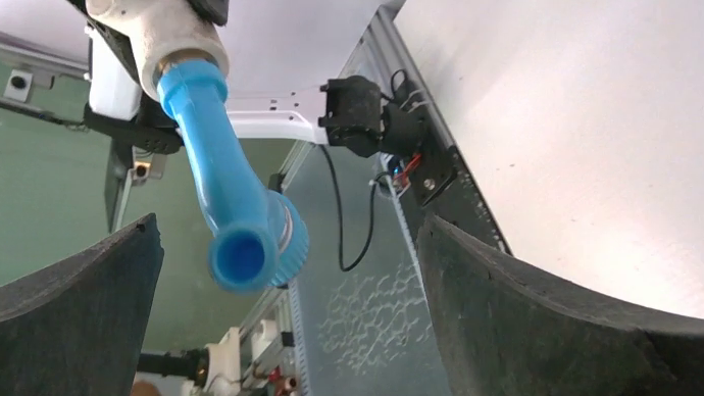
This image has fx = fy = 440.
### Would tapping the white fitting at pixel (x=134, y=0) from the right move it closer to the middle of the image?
No.

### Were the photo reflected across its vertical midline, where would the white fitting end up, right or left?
Right.

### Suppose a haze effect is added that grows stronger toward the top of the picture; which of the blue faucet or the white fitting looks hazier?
The white fitting.

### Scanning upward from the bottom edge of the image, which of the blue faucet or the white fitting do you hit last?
The white fitting.

